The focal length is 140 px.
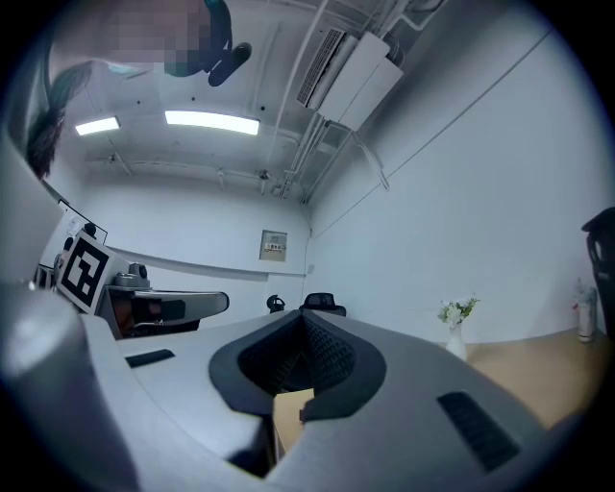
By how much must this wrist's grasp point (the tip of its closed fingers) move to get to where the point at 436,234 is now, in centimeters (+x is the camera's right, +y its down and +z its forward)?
(90.4, -10.3, 66.9)

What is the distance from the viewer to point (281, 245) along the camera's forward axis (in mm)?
2627

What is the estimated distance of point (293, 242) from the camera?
107.25 inches

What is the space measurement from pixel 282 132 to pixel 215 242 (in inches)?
80.25

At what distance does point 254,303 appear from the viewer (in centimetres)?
222.7

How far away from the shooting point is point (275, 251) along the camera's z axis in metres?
2.557

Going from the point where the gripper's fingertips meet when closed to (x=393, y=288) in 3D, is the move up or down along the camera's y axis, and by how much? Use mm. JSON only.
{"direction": "down", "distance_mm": 330}

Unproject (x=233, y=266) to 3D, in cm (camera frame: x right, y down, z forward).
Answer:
(-114.7, 39.8, 221.9)

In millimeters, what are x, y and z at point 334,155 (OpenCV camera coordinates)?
(472, -1336, 1993)

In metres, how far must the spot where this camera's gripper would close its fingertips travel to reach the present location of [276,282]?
2.446

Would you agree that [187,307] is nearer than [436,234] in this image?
Yes

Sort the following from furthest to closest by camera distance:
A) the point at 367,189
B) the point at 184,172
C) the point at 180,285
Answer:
the point at 184,172
the point at 180,285
the point at 367,189

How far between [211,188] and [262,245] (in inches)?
60.57

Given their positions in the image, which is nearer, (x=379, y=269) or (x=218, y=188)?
(x=379, y=269)

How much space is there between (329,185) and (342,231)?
96.0 cm

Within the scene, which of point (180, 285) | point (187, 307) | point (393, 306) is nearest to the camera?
point (187, 307)

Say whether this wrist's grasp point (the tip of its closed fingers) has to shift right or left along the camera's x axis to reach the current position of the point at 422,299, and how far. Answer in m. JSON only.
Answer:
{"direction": "right", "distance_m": 0.832}

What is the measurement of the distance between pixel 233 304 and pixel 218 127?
252.3cm

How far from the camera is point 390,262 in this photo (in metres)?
1.126

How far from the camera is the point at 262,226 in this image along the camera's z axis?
8.584 ft

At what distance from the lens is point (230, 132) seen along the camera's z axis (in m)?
1.771

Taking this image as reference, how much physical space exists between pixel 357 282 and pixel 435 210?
1.008 metres

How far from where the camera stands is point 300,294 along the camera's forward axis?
247.4 cm

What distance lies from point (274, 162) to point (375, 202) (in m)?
1.979

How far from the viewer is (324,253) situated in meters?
2.279

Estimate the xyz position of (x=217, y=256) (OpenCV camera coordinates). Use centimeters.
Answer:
(-141.8, 22.5, 216.8)
